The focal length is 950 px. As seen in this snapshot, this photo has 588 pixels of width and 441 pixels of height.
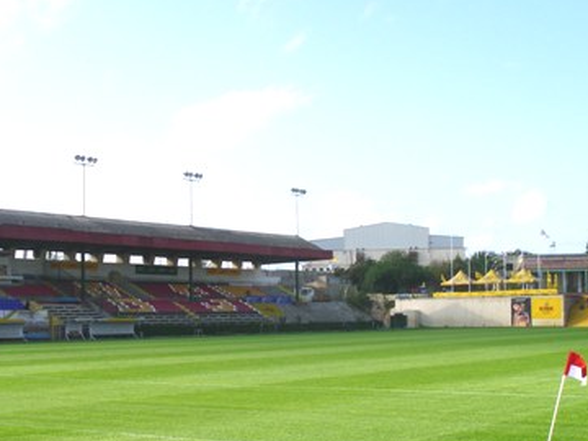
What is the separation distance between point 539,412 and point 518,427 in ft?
6.85

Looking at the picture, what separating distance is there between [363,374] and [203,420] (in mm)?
10984

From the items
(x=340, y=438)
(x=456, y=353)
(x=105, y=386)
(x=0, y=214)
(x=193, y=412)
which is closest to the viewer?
(x=340, y=438)

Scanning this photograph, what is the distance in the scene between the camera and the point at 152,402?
18.7m

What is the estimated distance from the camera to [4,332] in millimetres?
59644

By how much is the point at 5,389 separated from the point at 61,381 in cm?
237

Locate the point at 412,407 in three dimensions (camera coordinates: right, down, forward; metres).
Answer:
(2.14, 3.38, 17.26)

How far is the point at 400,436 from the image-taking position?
1330 centimetres

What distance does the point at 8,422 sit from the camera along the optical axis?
51.0 ft

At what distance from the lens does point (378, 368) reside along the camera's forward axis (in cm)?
2863

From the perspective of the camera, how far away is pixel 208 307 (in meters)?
78.9

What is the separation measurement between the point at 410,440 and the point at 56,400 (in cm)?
896

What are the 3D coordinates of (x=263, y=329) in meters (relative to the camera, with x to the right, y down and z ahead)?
(-2.38, 8.56, 74.89)

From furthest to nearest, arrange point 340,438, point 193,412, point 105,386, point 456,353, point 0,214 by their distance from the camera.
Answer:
point 0,214, point 456,353, point 105,386, point 193,412, point 340,438

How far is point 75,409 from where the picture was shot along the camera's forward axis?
1754 centimetres

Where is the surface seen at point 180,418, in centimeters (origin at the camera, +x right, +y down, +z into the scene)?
(-190, 333, 1584)

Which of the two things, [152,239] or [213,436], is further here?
[152,239]

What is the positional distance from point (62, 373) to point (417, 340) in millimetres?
27922

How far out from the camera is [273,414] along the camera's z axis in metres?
16.5

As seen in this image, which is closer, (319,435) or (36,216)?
(319,435)

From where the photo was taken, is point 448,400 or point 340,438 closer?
point 340,438

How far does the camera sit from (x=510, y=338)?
5257 centimetres

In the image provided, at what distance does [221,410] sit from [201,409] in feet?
1.67
